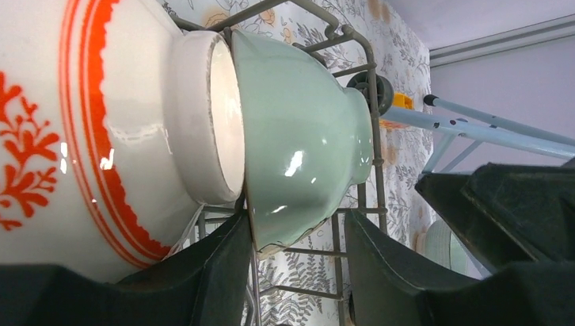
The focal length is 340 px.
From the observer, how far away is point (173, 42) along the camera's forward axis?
3.43 inches

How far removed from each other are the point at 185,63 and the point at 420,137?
1.779 ft

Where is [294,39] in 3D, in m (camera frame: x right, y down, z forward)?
(0.006, -0.110, 0.306)

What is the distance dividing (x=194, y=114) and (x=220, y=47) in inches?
1.04

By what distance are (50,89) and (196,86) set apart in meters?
0.030

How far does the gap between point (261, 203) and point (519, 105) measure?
635mm

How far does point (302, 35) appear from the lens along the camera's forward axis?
317 millimetres

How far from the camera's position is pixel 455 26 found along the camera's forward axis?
0.584 metres

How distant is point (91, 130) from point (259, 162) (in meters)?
0.067

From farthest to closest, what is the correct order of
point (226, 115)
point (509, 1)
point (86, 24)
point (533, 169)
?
point (509, 1) → point (533, 169) → point (226, 115) → point (86, 24)

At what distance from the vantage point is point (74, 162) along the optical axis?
0.065m

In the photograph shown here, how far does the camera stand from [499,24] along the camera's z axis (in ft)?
1.890

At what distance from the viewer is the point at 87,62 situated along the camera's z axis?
0.068 m

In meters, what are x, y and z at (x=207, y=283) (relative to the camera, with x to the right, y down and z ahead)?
(-0.017, 0.026, 0.074)

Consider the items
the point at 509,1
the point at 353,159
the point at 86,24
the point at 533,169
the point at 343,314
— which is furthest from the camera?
the point at 509,1

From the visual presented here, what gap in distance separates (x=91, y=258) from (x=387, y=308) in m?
0.062

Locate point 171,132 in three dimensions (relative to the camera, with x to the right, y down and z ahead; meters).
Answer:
(-0.027, -0.007, 0.081)

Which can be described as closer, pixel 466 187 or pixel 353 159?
pixel 466 187

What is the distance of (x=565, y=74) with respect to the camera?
0.552 metres

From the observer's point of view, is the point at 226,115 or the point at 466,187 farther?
the point at 466,187

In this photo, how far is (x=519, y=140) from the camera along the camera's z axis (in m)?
0.283

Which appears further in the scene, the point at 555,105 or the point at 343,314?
the point at 555,105

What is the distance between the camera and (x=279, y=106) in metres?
0.134
